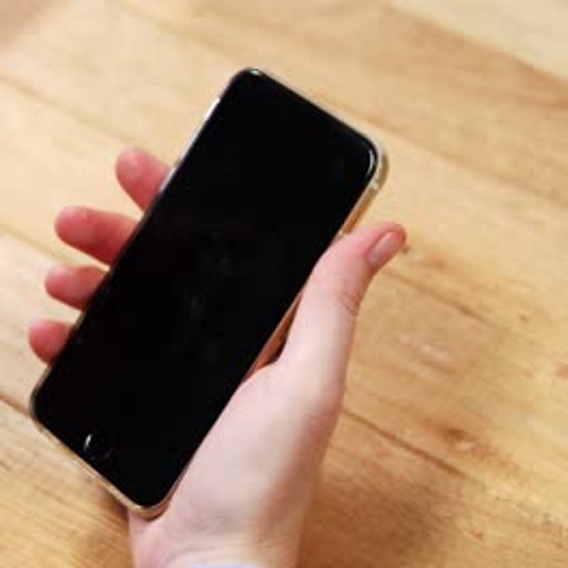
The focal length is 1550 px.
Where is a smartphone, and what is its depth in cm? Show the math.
Location: (203, 285)
Endpoints: (91, 470), (319, 108)
Size in the image = √((319 − 91)² + (470 − 108)²) = 428 px
Real size ≈ 13.5 cm
Distance from the camera = focal length × real size ÷ size in the image = 1550 × 13.5 ÷ 428 = 48.9 cm
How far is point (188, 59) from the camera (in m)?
0.59
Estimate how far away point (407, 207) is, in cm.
55.5
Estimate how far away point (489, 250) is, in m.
0.55
